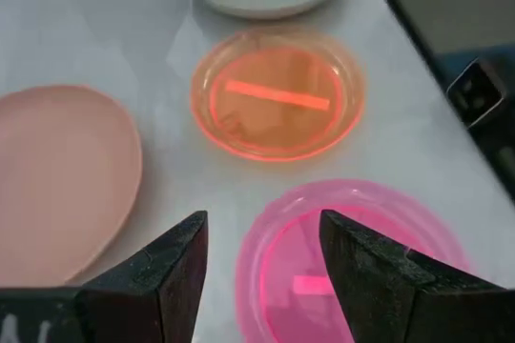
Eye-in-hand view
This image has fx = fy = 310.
Input: If x were measured leftward from the right edge, which of the dusty pink plate at (36, 162) and the image centre would have the higher x, the object or the centre?
Output: the object
Input: After a left-right mirror of this image, would the part of the dusty pink plate at (36, 162) sit in the right or left half?
Output: right
